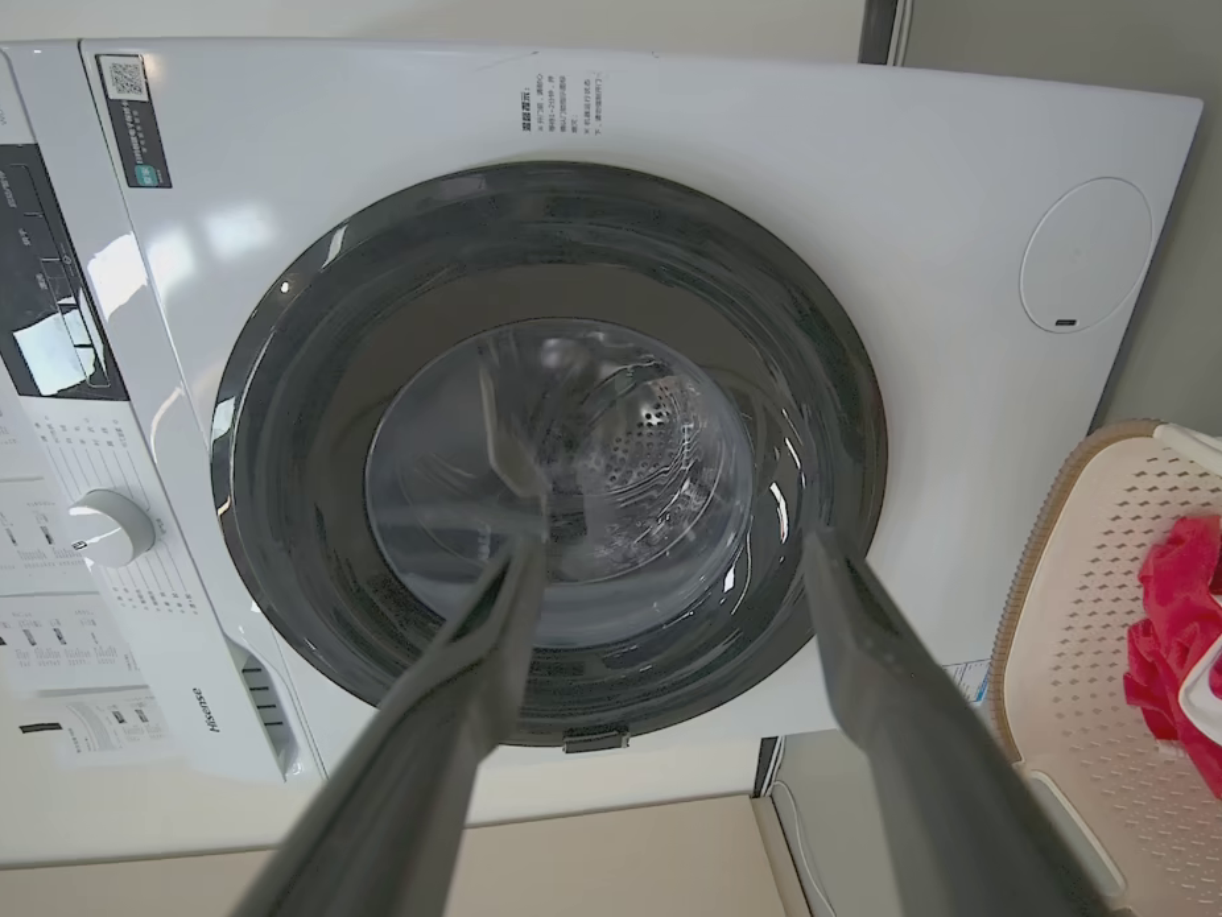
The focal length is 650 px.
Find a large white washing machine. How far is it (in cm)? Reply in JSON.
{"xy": [764, 272], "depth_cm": 45.6}
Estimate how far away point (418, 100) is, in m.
0.39
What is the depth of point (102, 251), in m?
0.42
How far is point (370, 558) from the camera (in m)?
0.53
